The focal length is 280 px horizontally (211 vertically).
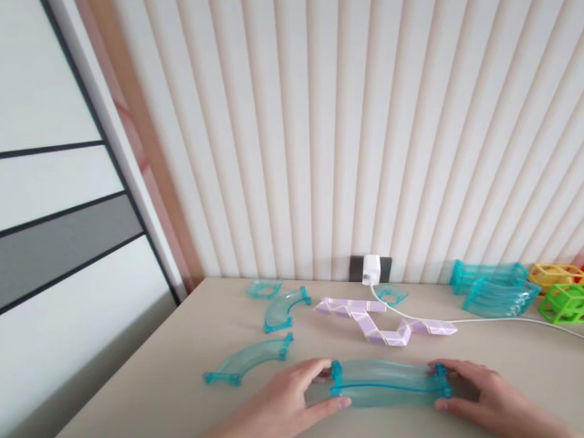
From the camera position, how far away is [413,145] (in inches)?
16.44

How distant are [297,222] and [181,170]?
0.22 meters

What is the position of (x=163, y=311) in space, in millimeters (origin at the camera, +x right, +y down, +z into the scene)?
(-230, 233, 631)

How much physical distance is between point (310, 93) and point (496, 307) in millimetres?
607

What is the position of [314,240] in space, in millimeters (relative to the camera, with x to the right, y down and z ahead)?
(48, 58, 583)

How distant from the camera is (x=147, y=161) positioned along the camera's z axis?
55.6 cm

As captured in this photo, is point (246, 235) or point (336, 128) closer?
point (336, 128)

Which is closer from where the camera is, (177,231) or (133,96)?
(133,96)

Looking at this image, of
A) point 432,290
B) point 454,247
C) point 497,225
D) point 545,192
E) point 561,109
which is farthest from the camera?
point 432,290

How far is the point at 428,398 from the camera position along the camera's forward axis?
1.088 feet

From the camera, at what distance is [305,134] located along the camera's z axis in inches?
17.83

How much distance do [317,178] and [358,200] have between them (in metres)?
0.09

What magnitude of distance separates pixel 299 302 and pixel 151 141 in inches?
17.39

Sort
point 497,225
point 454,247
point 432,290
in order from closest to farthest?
point 497,225 < point 454,247 < point 432,290

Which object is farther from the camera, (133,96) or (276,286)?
(276,286)

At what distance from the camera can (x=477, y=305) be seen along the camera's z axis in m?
0.48

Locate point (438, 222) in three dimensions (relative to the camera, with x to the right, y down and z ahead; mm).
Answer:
(275, 8, 490)

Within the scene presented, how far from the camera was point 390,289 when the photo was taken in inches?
22.18

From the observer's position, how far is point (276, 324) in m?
0.51

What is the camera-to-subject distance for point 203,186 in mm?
561

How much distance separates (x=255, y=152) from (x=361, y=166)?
0.572 feet

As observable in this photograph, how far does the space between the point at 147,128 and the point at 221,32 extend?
0.702ft

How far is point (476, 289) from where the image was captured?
484 millimetres
